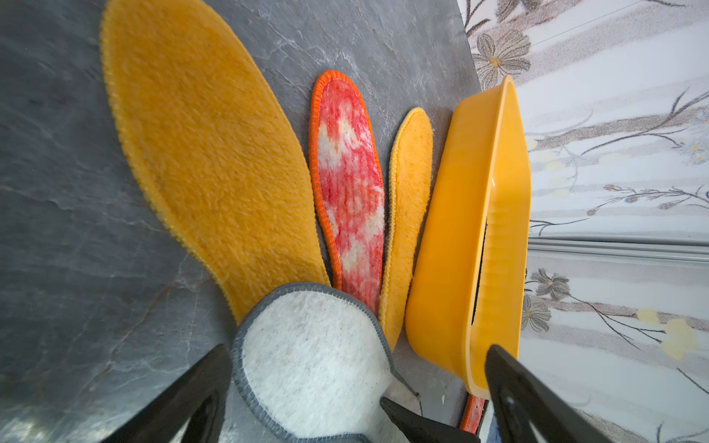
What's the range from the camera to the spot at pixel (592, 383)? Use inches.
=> Approximately 24.1 in.
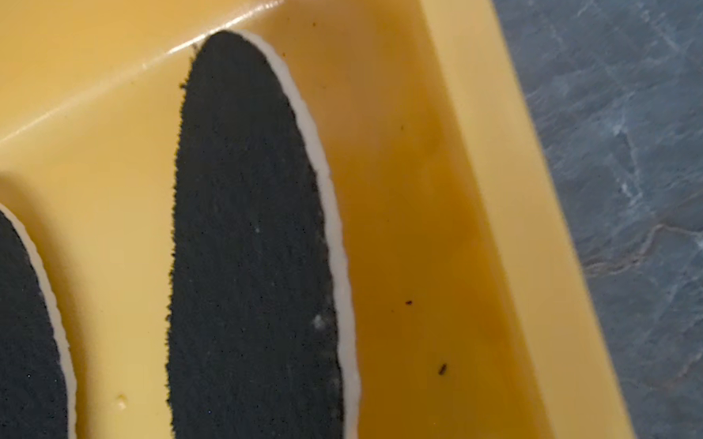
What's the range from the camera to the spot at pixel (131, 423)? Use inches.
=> Approximately 5.8 in.
